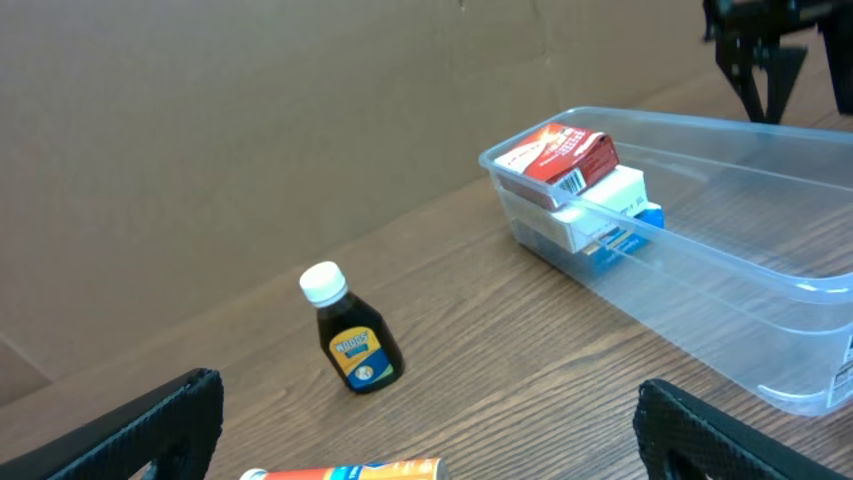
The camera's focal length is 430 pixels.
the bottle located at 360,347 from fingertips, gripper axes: left by 5.1 centimetres, down by 14.3 centimetres, forward by 18.7 centimetres
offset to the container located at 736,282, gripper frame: right by 14.9 centimetres, down by 3.6 centimetres, forward by 10.7 centimetres
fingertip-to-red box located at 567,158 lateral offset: right by 11.1 centimetres
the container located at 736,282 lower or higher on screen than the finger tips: higher
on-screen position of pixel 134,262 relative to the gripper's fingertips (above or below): above
